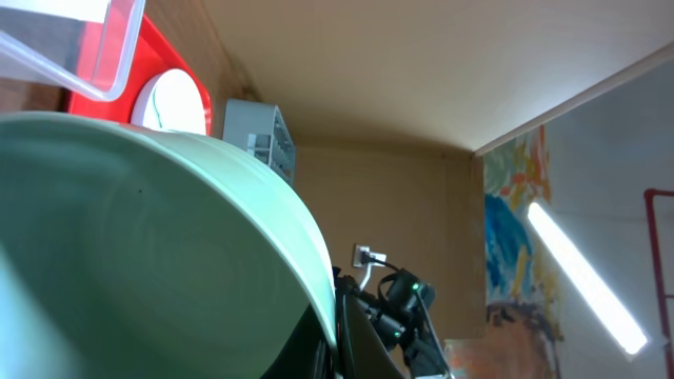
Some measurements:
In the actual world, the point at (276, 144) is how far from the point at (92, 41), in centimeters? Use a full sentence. The real-world distance between the point at (276, 144) and the point at (92, 41) is approximately 56.0 cm.
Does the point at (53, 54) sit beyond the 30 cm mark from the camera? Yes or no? No
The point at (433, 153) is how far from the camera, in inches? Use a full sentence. The estimated depth of the point at (433, 153) from the camera is 40.9 in.
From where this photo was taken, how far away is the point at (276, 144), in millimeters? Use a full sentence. Along the camera's viewing axis, the point at (276, 144) is 749 mm out.
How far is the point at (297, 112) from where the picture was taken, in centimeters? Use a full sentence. From the lens, the point at (297, 112) is about 89.4 cm away.
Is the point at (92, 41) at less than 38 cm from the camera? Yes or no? Yes
